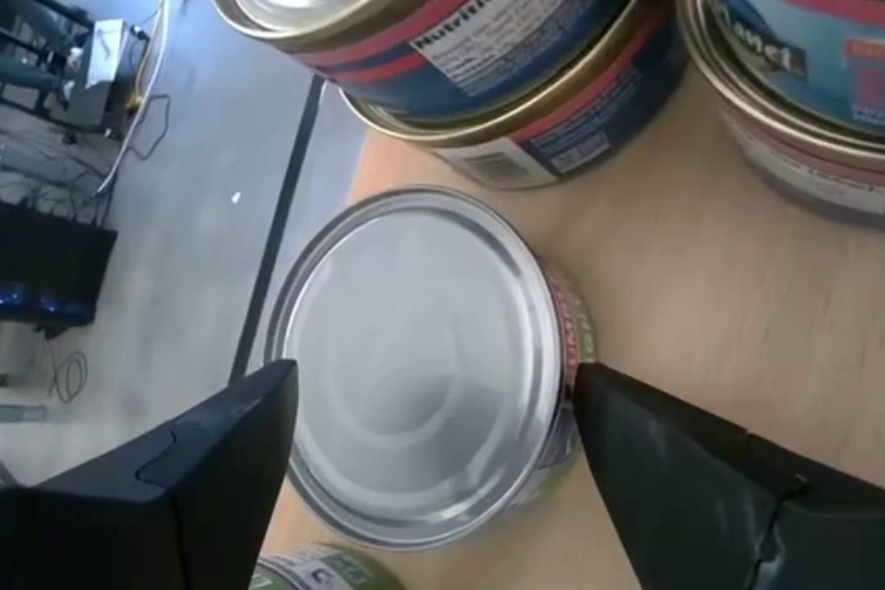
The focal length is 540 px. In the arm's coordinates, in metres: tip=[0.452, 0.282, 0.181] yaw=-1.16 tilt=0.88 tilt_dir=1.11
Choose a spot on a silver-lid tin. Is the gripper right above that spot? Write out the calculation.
Silver-lid tin: at (425, 383)
Spot straight below the gripper: (440, 391)
Gap right in the image ~ -0.004 m
Gap up in the image ~ 0.002 m
Image right, in the arm's axes = (cos(yaw), sin(yaw)) = (cos(-1.16), sin(-1.16)) = (0.399, -0.917)
Image up, in the arm's axes = (-sin(yaw), cos(yaw)) = (0.917, 0.399)
Move = gap right * image right + gap up * image up = -0.004 * (0.399, -0.917) + 0.002 * (0.917, 0.399) = (0.000, 0.004) m
New position = tip + move = (0.452, 0.282) + (0.000, 0.004) = (0.452, 0.286) m
Length of the move = sqrt(0.000**2 + 0.004**2) = 0.004 m
Lined up (within 0.02 m)? 0.004 < 0.02, so yes
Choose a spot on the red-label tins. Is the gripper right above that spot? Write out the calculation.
Red-label tins: at (499, 70)
Spot straight below the gripper: (440, 391)
Gap right in the image ~ 0.025 m
Gap up in the image ~ 0.056 m
Image right, in the arm's axes = (cos(yaw), sin(yaw)) = (cos(-1.16), sin(-1.16)) = (0.399, -0.917)
Image up, in the arm's axes = (-sin(yaw), cos(yaw)) = (0.917, 0.399)
Move = gap right * image right + gap up * image up = 0.025 * (0.399, -0.917) + 0.056 * (0.917, 0.399) = (0.061, -0.001) m
New position = tip + move = (0.452, 0.282) + (0.061, -0.001) = (0.513, 0.281) m
Length of the move = sqrt(0.061**2 + (-0.001)**2) = 0.061 m
Lined up (within 0.02 m)? 0.061 >= 0.02, so no
